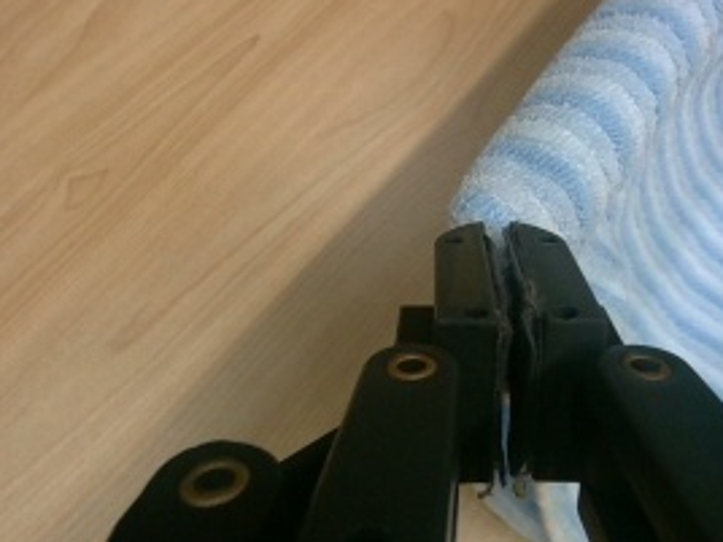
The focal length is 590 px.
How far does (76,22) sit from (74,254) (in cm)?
11.7

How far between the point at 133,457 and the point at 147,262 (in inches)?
2.89

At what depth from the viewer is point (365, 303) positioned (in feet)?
0.780

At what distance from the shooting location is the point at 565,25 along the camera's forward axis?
28.9 centimetres

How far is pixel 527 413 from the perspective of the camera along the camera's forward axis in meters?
0.081

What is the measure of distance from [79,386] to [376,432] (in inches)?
7.66

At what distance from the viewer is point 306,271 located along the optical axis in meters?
0.243

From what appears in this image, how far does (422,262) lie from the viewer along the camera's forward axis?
0.244 metres

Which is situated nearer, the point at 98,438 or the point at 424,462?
the point at 424,462

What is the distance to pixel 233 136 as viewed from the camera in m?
0.264

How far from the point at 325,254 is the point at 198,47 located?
0.395 ft

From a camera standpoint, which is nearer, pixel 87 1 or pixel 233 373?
pixel 233 373

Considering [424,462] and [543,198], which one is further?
[543,198]

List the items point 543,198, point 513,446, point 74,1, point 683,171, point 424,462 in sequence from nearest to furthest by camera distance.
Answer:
point 424,462 < point 513,446 < point 543,198 < point 683,171 < point 74,1

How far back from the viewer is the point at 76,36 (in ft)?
0.927

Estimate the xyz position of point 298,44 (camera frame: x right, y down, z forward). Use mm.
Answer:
(-29, -108, 282)

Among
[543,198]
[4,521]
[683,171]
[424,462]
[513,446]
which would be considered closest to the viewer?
[424,462]

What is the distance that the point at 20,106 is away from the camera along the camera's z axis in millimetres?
269

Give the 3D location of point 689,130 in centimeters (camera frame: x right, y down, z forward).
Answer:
(14.9, -6.4, 24.7)

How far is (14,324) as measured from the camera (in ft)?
0.774

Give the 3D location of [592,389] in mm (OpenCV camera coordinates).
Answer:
(30, 15, 73)

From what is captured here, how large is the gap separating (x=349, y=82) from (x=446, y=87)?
0.150 feet

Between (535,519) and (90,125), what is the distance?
0.788ft
